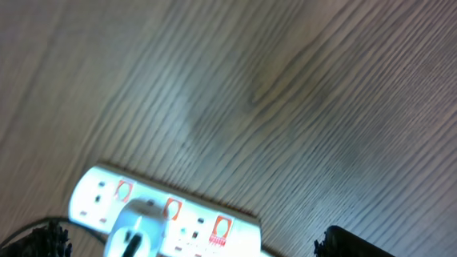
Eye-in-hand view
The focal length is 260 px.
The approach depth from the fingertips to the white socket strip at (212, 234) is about 0.132 m.
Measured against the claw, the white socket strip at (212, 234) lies right.
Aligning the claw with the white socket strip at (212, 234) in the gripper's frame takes 0.013 m to the right and 0.126 m down.
